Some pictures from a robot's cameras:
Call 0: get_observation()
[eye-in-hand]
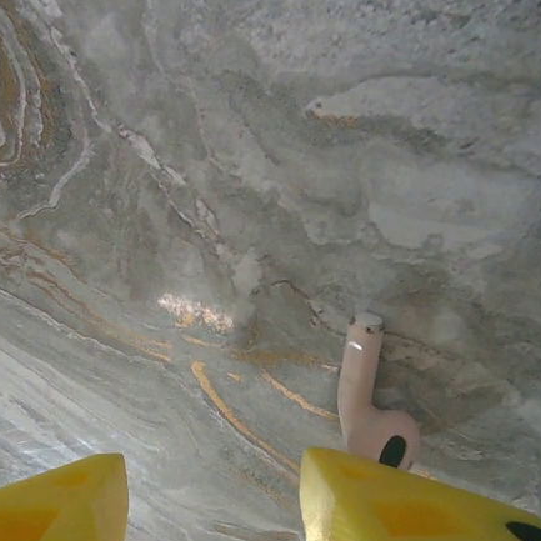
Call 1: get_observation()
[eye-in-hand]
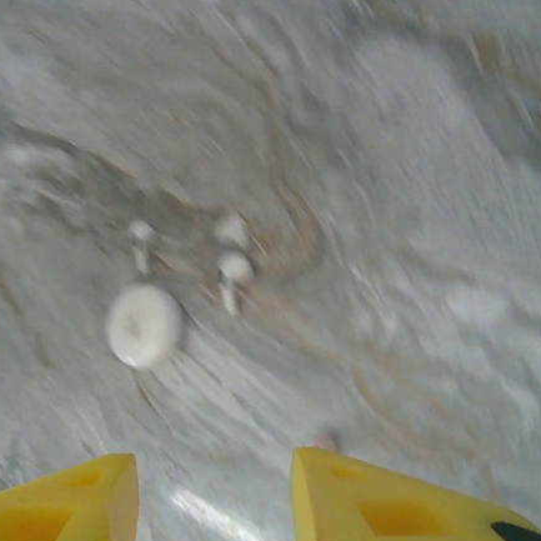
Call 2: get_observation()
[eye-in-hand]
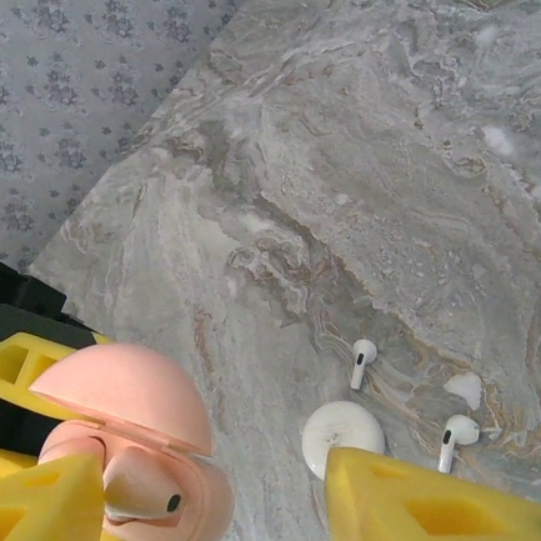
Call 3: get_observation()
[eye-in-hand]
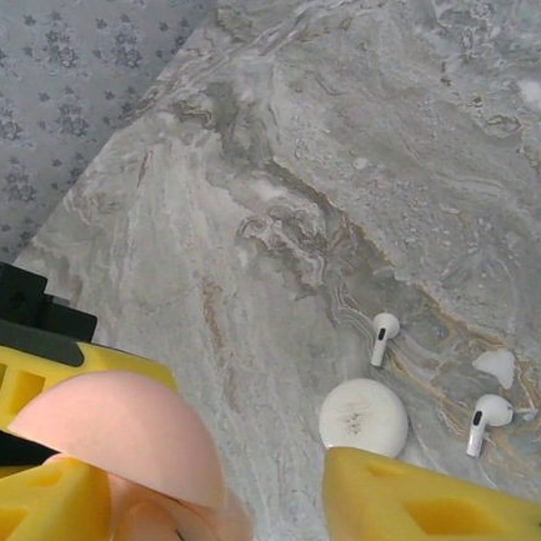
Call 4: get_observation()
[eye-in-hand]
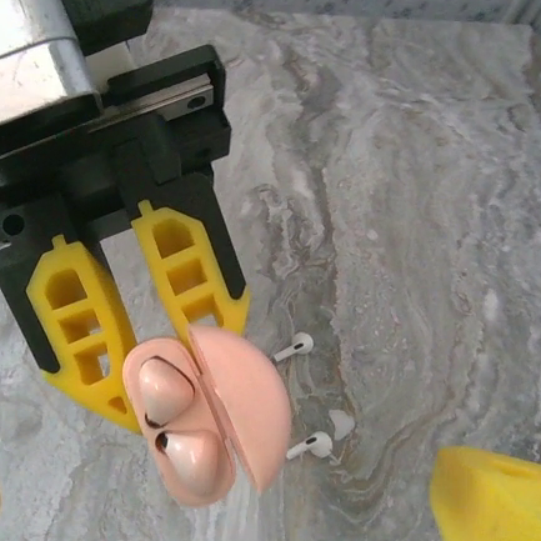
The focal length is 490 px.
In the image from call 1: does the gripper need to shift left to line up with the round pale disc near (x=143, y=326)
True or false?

true

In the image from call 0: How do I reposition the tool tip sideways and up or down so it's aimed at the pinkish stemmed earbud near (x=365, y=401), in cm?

2.9 right, 1.1 up

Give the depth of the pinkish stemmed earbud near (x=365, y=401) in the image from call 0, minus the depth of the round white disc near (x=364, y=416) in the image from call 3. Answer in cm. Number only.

-17.2

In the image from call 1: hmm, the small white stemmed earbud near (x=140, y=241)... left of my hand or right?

left

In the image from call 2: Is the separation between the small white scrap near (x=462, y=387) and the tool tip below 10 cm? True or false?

false

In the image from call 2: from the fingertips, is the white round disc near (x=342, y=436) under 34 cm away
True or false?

true

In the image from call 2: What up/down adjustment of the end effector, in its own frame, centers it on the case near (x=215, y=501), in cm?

1.3 down

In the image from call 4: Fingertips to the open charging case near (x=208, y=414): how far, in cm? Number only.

3.9

